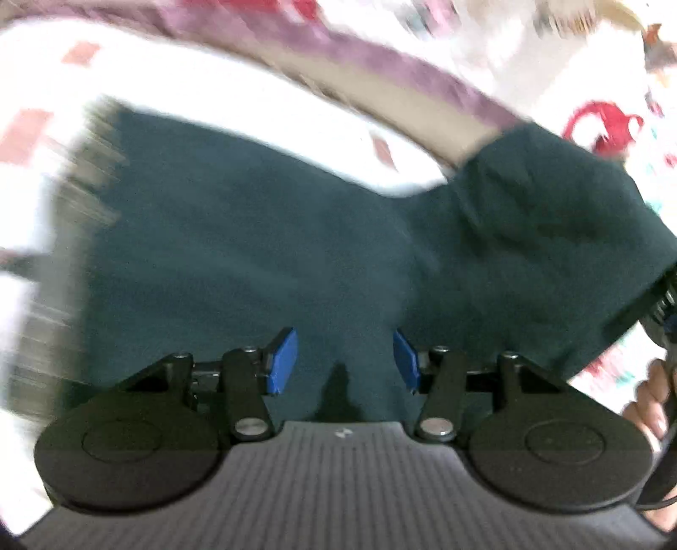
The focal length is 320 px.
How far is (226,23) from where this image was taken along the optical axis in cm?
27.6

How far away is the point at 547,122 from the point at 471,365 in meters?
0.546

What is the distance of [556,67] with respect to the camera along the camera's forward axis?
337 mm

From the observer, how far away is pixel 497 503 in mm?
37

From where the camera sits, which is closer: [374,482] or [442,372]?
[374,482]

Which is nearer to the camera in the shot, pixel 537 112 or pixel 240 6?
pixel 240 6

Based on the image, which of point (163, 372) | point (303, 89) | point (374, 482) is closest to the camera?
point (374, 482)

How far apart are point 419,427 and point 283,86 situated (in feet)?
1.240

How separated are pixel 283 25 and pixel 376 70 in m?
0.138

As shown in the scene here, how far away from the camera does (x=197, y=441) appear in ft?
0.174

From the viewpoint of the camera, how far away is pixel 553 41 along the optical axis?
0.302m

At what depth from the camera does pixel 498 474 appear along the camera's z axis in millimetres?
43

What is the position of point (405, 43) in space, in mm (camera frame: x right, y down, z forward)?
(88, -290, 330)

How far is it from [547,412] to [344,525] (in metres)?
0.053

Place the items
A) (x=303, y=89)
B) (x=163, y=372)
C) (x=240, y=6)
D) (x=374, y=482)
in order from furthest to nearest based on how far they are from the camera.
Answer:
(x=303, y=89), (x=240, y=6), (x=163, y=372), (x=374, y=482)

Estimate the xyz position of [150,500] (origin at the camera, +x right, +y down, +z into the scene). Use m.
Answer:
(-0.032, 0.039, 0.035)

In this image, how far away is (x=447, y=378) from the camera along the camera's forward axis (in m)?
0.082

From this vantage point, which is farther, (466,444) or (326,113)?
(326,113)

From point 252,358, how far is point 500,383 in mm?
79

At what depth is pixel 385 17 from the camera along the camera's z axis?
297mm

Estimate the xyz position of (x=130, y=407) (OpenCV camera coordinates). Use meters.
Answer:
(-0.050, 0.034, 0.059)

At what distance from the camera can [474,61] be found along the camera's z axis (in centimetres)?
34.9

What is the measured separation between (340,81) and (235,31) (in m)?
0.154
